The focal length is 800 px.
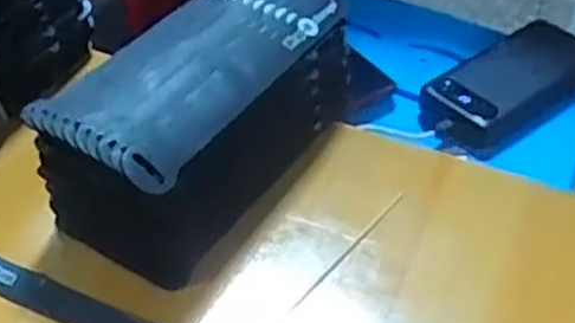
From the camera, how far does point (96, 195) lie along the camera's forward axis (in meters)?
0.411

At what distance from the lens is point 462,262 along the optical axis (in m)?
0.548

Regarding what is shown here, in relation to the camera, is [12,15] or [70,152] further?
[12,15]

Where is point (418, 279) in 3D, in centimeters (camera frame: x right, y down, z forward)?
(9.0, 8.2, 56.2)

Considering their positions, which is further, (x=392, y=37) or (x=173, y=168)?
(x=392, y=37)

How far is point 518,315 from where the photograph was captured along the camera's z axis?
0.563 m

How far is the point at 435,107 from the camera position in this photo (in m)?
0.684

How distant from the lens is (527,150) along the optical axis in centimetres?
70.4

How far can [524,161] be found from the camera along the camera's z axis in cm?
71.1

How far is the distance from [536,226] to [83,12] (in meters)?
0.358

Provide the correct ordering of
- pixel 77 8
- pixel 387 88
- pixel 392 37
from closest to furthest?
pixel 77 8, pixel 387 88, pixel 392 37

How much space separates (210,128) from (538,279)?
26.5 cm

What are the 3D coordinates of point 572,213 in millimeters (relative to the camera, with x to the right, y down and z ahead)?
(177, 32, 510)

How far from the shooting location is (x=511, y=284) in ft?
1.807

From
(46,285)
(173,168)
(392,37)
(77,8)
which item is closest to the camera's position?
(173,168)

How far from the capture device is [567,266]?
535mm

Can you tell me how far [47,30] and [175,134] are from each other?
0.721 feet

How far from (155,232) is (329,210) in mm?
152

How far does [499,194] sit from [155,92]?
0.230m

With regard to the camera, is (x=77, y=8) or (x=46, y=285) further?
(x=77, y=8)

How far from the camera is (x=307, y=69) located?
51.5 cm

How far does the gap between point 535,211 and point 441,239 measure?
0.062m

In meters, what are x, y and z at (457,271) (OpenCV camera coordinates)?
(0.115, 0.075, 0.553)
